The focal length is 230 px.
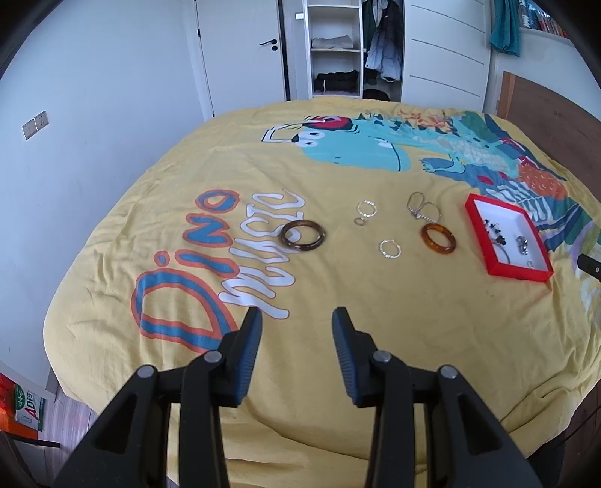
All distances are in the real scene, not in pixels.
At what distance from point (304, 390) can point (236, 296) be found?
0.512 ft

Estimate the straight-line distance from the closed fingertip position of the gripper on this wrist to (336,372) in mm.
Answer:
160

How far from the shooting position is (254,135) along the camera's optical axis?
746mm

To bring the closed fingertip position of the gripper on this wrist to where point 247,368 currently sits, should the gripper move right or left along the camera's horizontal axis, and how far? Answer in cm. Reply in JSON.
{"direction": "left", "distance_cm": 1.9}

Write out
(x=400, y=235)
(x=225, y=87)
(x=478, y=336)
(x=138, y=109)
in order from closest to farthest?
1. (x=478, y=336)
2. (x=400, y=235)
3. (x=138, y=109)
4. (x=225, y=87)

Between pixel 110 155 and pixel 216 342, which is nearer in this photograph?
pixel 216 342

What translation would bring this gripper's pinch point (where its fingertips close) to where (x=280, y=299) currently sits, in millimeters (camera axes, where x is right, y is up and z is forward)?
(-23, -29, 181)

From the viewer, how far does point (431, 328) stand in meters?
0.267

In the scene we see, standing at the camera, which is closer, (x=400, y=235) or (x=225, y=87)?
(x=400, y=235)

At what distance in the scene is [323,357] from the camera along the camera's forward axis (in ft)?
0.839

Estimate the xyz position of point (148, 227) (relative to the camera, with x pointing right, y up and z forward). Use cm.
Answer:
(-34.2, 5.9, 45.0)

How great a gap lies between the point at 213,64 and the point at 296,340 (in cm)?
242.9

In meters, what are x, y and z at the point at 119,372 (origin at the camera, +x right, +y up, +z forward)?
(-0.266, -0.179, 0.232)

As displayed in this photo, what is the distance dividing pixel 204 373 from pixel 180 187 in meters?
0.597

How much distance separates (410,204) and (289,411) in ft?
1.443

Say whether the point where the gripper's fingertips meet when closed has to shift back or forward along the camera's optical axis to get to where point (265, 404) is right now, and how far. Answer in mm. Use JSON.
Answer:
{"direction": "forward", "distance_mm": 90}

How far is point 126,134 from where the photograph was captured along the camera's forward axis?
3.590 feet

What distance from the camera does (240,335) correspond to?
0.300 feet

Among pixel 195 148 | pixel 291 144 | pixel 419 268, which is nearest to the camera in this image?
pixel 419 268

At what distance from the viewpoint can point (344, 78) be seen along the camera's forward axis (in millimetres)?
1318

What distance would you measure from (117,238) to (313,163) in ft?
1.733

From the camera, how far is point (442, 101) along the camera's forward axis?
1.161 metres

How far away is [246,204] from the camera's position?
45.8 centimetres

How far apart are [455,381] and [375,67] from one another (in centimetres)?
177.7

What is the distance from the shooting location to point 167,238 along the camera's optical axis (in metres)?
0.413

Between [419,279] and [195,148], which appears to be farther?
[195,148]

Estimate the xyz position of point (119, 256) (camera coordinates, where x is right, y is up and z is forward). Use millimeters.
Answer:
(-384, -7, 388)
